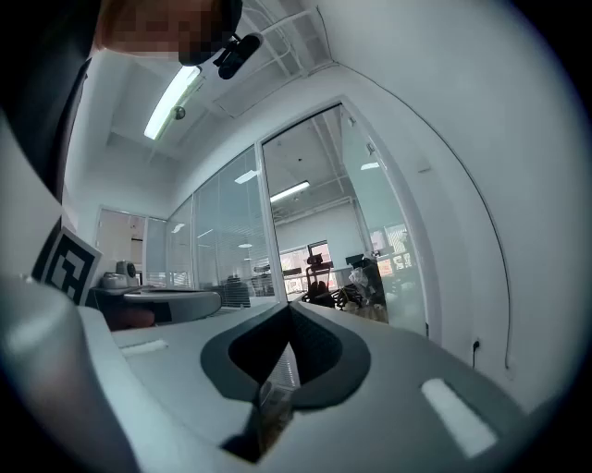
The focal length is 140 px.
**Question:** Which of point [214, 205] and point [303, 209] is at the greater distance from the camera?
Options: point [303, 209] | point [214, 205]
**Answer:** point [303, 209]

**Question:** Please compute the straight-line distance between point [344, 224] and point [303, 209].
Options: 8.3 feet | 5.1 feet
**Answer:** 5.1 feet

**Question:** which one closer to camera, point [320, 259] or point [361, 195]?
Options: point [361, 195] | point [320, 259]
**Answer:** point [361, 195]

**Question:** How far away does point [326, 175] sit from the point where this was shot?
Options: 13.5 feet | 6.3 feet | 2.9 feet | 29.1 feet
**Answer:** 13.5 feet

**Question:** Depth of point [344, 224] from the viewer?
Options: 4.8 feet | 14.8 feet | 2.8 feet | 8.5 feet
**Answer:** 14.8 feet

